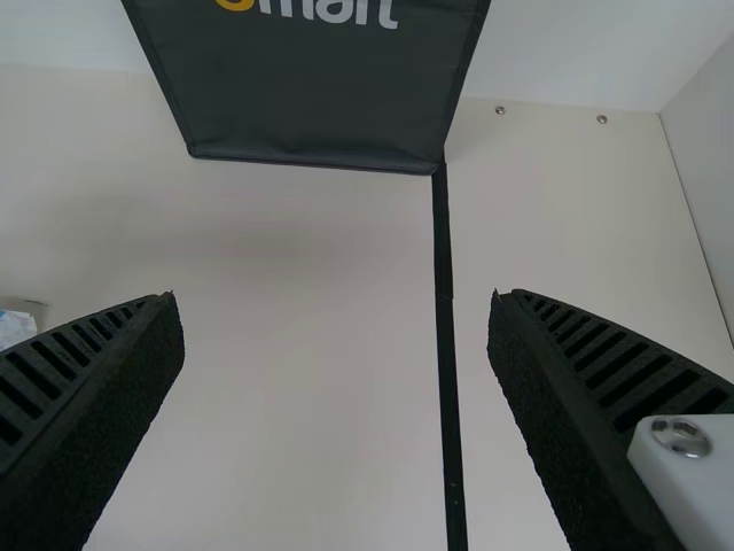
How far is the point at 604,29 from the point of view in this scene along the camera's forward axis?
51.7 centimetres

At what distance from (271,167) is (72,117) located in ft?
0.826

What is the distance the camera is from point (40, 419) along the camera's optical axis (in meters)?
0.070

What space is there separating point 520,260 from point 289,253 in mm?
255

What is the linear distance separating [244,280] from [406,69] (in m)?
0.260

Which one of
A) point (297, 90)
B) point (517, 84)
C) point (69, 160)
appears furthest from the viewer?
point (517, 84)

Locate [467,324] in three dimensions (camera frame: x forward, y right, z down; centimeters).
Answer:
(46.7, 10.3, 5.1)

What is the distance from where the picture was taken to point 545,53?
54.6 centimetres

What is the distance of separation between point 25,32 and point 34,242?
0.270m

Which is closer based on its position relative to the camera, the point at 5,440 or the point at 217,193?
the point at 5,440

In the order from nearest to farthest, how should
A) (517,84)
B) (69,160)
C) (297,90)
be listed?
(297,90)
(69,160)
(517,84)

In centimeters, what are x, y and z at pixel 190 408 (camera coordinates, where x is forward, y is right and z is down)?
(41.0, -16.2, 12.2)

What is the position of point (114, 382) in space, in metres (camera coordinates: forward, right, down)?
(0.082, -0.047, 0.020)

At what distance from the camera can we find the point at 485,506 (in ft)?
1.298

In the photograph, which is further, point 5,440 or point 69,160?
point 69,160

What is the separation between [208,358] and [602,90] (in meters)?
0.590

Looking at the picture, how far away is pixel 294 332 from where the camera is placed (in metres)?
0.448

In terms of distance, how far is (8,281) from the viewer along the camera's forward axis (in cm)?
44.7

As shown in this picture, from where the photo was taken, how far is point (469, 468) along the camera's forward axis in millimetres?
408

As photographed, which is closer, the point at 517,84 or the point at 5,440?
the point at 5,440

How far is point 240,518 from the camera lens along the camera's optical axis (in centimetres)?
37.6

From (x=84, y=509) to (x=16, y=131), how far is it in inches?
24.39

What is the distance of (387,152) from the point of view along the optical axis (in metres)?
0.517
